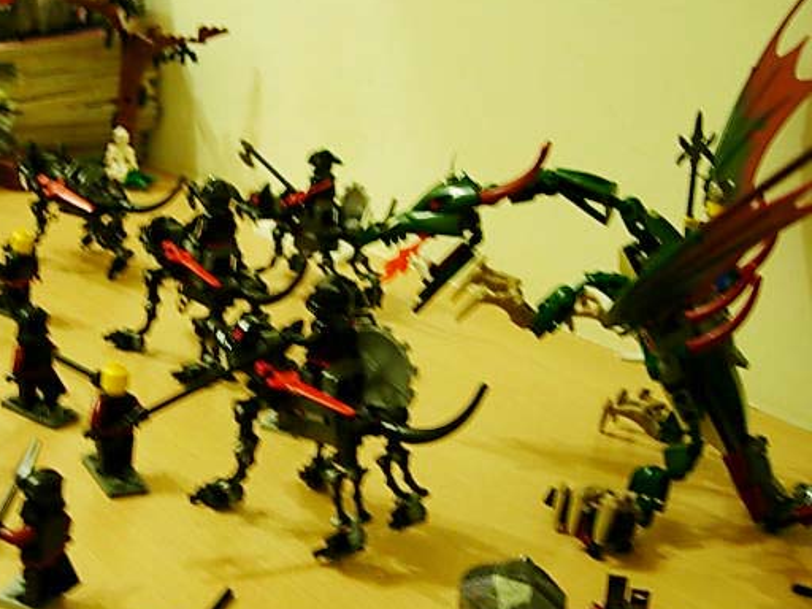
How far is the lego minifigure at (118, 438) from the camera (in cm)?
42.1
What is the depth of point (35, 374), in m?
0.448
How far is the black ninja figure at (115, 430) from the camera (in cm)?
42.1
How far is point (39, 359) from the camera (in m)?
0.448
